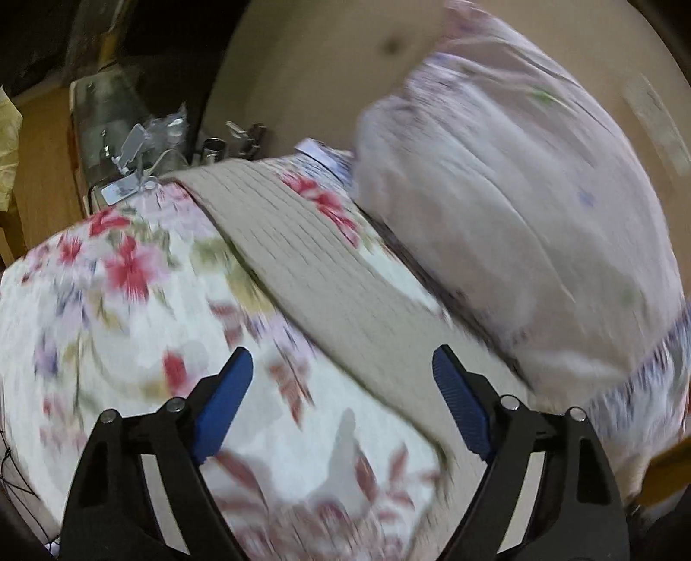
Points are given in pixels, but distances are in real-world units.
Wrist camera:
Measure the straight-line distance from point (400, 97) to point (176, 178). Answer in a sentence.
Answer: It's about 258 millimetres.
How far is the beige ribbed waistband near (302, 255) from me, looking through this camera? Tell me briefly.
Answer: 222 millimetres or so.
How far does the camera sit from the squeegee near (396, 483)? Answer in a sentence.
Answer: The camera can't see the squeegee from here.
